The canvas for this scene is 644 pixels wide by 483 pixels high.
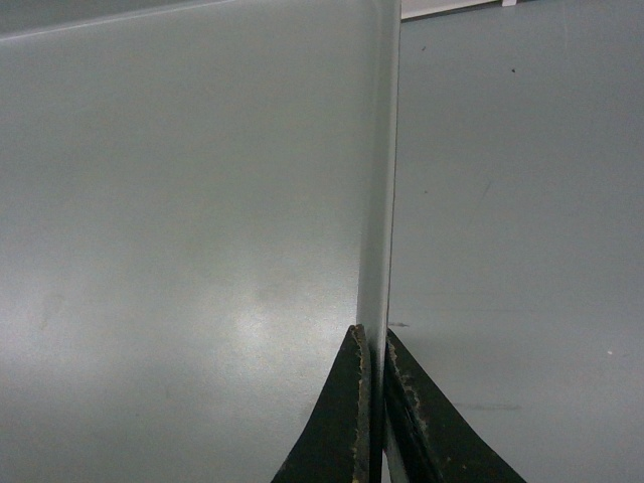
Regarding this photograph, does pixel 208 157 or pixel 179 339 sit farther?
pixel 208 157

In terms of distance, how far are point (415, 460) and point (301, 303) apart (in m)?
0.055

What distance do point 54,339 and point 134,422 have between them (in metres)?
0.041

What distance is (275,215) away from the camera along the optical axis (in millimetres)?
127

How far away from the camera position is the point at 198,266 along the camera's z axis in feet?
0.408

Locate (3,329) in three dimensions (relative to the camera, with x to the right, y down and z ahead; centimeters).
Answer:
(-10.7, 2.7, 13.1)

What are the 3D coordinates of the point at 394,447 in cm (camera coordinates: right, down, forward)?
(1.3, 4.0, 8.0)

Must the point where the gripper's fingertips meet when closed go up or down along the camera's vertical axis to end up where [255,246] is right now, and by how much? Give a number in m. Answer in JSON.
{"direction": "up", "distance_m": 0.024}

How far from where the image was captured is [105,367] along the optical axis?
0.399 ft

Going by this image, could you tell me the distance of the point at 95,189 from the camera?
0.148m

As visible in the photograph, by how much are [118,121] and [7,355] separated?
0.312 feet

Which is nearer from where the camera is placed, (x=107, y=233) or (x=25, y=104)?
(x=107, y=233)

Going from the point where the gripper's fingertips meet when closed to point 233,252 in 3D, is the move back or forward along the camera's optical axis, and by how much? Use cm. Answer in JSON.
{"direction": "forward", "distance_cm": 2.3}

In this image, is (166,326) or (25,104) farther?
(25,104)

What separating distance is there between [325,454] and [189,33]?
0.579ft

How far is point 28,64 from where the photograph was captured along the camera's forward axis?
191mm

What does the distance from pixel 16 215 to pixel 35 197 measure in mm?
11

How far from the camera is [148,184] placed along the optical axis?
0.470 ft

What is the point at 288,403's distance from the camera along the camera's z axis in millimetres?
106

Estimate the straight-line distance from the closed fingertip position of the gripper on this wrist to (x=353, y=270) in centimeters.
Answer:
2.6

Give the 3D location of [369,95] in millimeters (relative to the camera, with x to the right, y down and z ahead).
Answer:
(15, -55, 144)

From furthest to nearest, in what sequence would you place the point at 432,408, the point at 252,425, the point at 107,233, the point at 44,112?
the point at 44,112
the point at 107,233
the point at 252,425
the point at 432,408

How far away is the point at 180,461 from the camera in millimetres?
112

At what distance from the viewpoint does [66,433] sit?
4.69 inches

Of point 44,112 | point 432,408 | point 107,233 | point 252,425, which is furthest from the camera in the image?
point 44,112

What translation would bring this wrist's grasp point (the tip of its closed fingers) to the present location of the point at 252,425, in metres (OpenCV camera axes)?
(-0.030, 0.025, 0.006)

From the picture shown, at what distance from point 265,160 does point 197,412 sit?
8.1 centimetres
